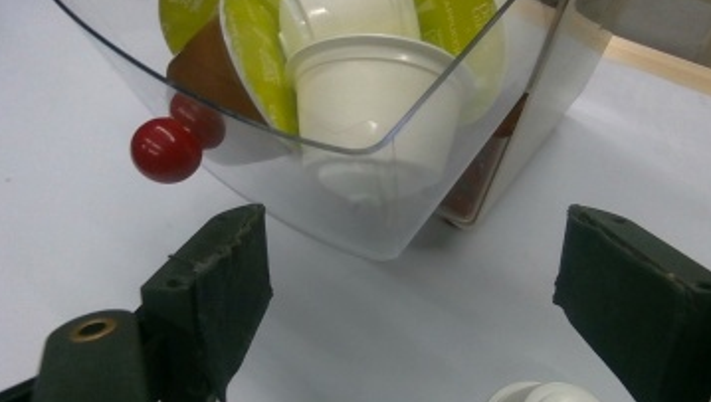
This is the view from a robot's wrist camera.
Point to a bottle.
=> I don't see the bottle anywhere in the frame.
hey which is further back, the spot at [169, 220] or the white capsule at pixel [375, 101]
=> The spot at [169, 220] is further.
